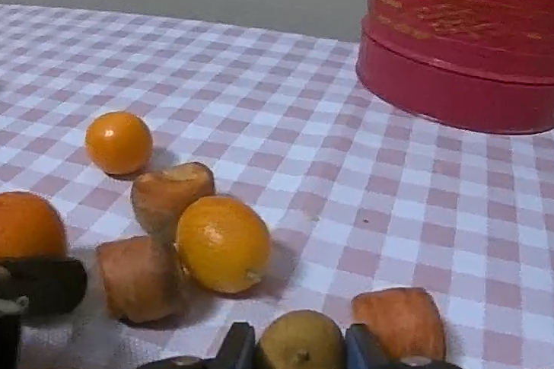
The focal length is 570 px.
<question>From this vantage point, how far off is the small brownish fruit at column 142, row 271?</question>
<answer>174 millimeters</answer>
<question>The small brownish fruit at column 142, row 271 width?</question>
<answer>27 millimeters</answer>
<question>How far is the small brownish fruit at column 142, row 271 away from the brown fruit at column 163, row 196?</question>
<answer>50 millimeters</answer>
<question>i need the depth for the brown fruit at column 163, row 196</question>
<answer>218 millimeters</answer>
